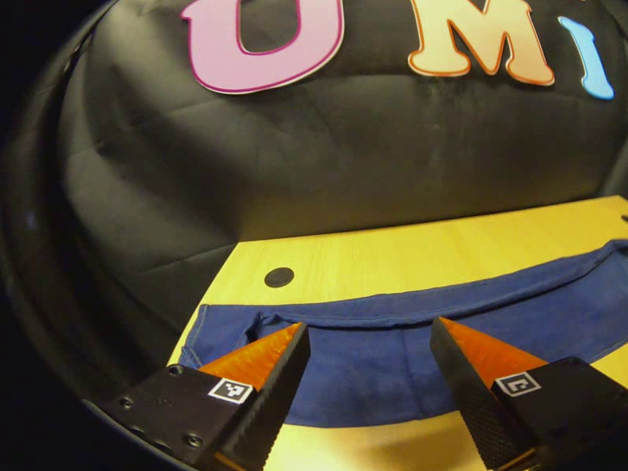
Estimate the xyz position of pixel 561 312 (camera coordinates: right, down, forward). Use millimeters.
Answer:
(276, 112, 175)

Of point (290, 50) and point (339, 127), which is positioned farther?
point (339, 127)

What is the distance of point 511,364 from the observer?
6.9 centimetres

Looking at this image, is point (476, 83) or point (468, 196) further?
point (468, 196)

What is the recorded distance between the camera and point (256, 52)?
0.221m

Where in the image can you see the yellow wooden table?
(461, 252)

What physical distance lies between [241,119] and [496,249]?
429mm

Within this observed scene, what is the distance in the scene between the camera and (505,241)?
0.324 meters

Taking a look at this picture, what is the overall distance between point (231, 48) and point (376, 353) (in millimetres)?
424

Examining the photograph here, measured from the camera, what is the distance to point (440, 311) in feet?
0.798

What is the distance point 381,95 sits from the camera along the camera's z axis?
26.1 centimetres

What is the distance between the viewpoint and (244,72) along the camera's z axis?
23.6 cm

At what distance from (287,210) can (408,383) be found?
328mm

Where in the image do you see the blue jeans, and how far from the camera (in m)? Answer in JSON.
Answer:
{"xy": [413, 343], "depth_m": 0.230}

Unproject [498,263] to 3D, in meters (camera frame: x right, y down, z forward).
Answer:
(0.262, 0.052, 0.293)

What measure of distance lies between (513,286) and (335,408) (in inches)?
10.10

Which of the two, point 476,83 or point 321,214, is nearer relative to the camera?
point 476,83

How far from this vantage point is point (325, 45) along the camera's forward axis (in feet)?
0.701

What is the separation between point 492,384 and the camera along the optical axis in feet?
0.200
